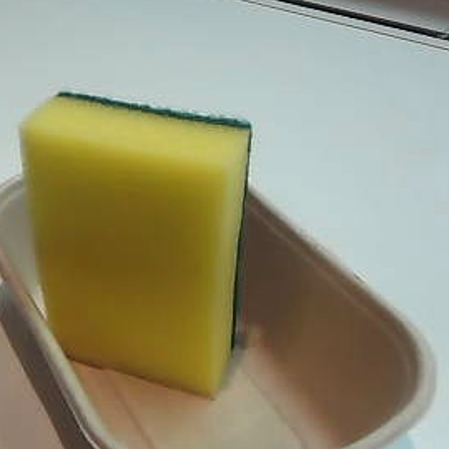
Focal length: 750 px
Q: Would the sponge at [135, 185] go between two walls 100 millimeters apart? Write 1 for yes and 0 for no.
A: 1
